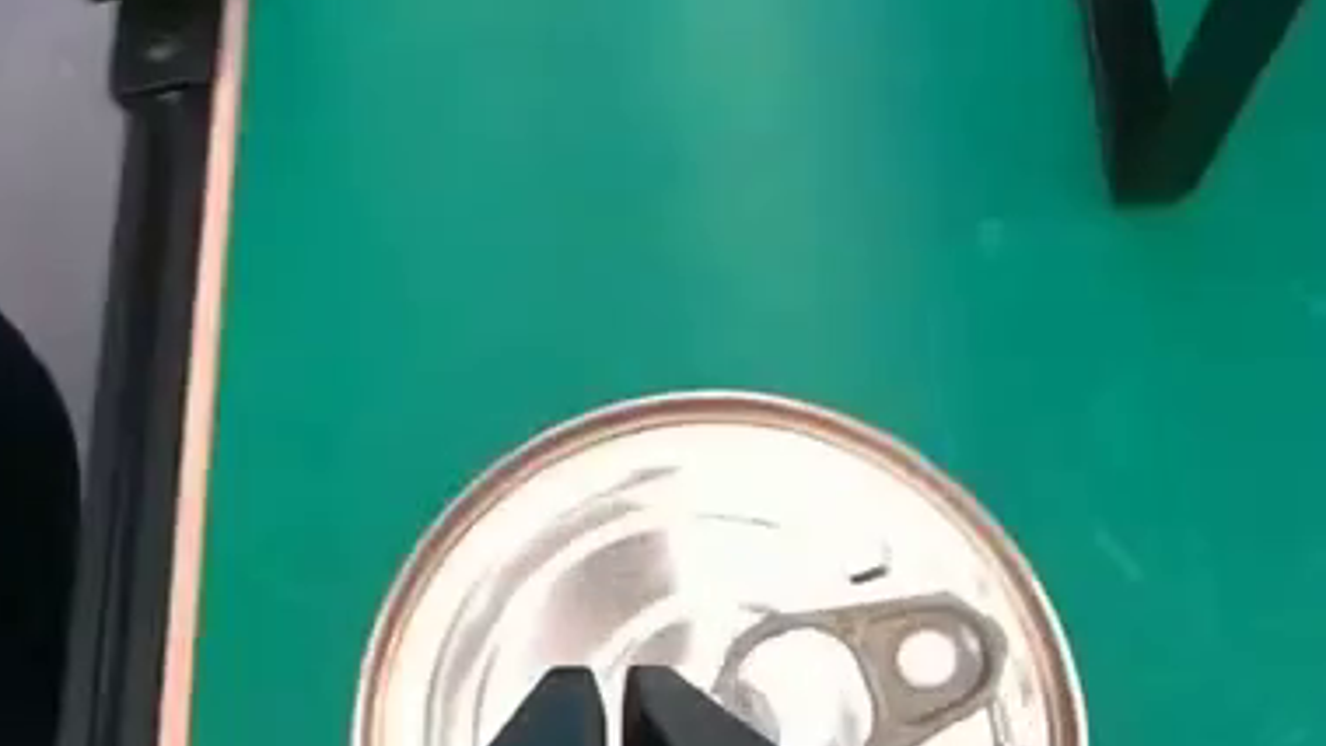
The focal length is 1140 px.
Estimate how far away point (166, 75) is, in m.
0.242
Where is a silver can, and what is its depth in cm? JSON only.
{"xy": [718, 537], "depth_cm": 13.0}
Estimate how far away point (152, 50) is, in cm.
24.3
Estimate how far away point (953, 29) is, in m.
0.202
